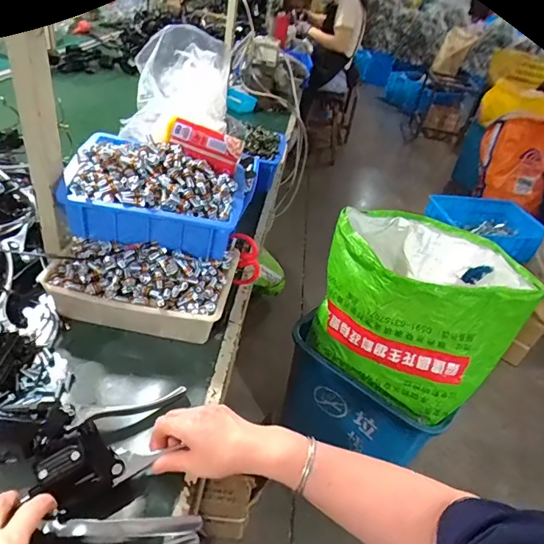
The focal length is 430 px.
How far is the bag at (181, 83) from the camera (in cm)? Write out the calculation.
Edges: (159, 31), (159, 140)
Physical size: about 18.3 cm
Size in pixels = 140 - 31 = 109 px
Distance = focal length * physical size / size in pixels = 430 * 18.3 / 109 = 72.2 cm
